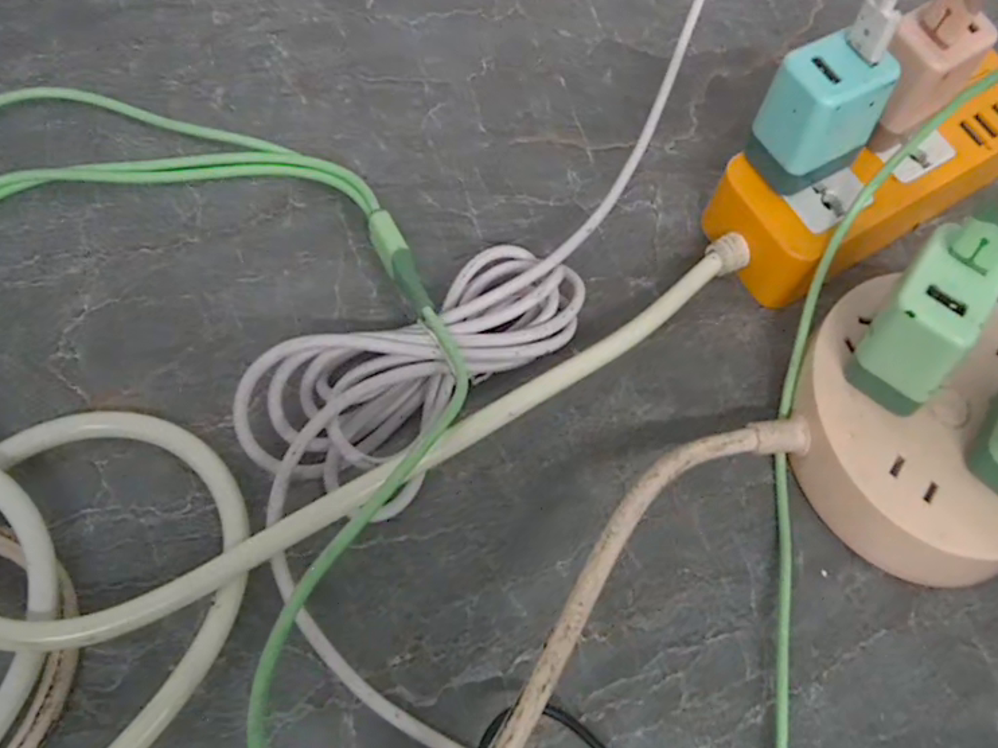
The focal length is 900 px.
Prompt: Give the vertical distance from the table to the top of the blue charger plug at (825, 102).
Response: 7.6 cm

